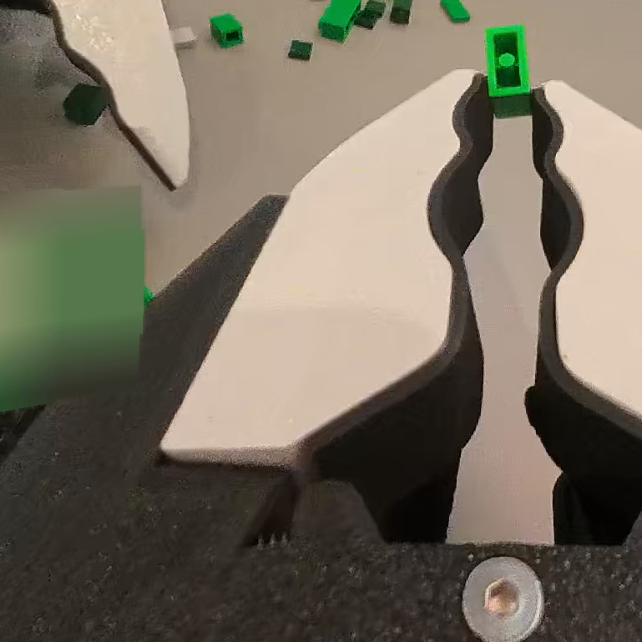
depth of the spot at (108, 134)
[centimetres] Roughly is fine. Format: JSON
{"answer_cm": 23}
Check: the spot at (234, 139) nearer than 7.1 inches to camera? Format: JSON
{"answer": false}
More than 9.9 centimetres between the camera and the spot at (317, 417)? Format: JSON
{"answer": false}
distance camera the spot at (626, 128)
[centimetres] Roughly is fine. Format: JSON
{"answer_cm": 10}
